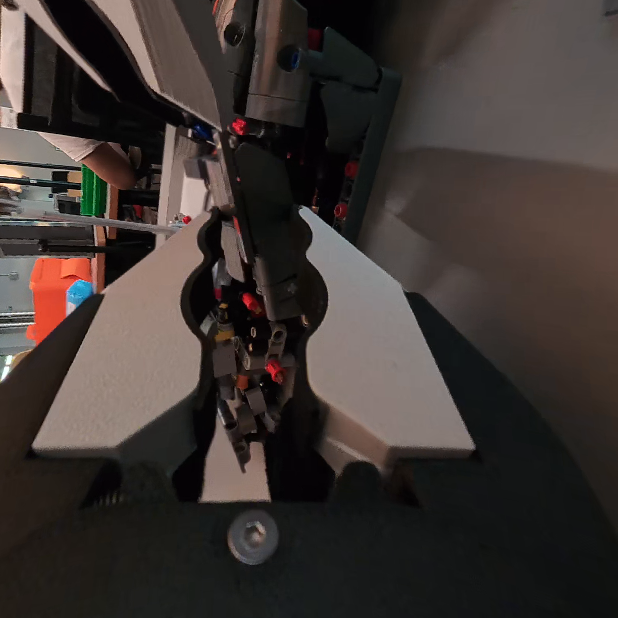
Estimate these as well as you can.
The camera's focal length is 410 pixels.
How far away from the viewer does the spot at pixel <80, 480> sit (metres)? 0.059 m from the camera.
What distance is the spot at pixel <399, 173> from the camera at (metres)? It's roughly 0.142 m from the lens.
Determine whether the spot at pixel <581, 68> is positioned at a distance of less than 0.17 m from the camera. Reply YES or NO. YES
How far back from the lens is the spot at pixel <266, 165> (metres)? Looks like 0.133 m.
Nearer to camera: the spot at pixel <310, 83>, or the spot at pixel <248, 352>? The spot at pixel <310, 83>, I think.
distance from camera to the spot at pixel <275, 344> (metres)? 0.190 m or so.
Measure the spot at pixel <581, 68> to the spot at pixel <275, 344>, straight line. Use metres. About 0.142 m apart.
